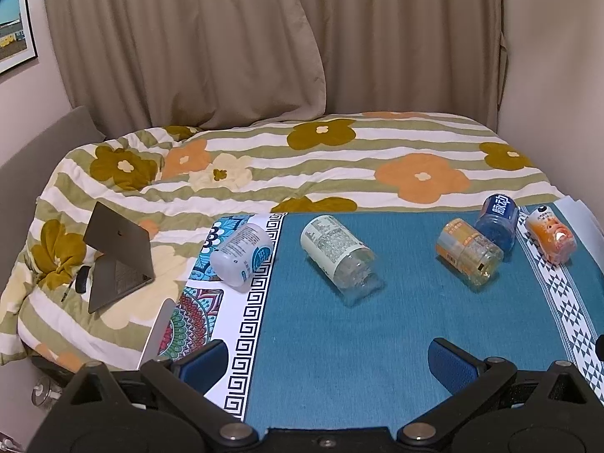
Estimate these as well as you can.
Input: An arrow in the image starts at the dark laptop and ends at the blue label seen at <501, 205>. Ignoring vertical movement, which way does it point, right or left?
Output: Right
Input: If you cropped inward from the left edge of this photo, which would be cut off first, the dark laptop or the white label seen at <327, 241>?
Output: The dark laptop
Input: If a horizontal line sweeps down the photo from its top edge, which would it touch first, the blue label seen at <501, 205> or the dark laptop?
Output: The blue label
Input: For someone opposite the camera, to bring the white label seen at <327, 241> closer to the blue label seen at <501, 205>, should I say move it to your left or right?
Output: Left
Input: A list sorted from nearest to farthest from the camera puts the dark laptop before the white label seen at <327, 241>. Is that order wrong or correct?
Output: Wrong
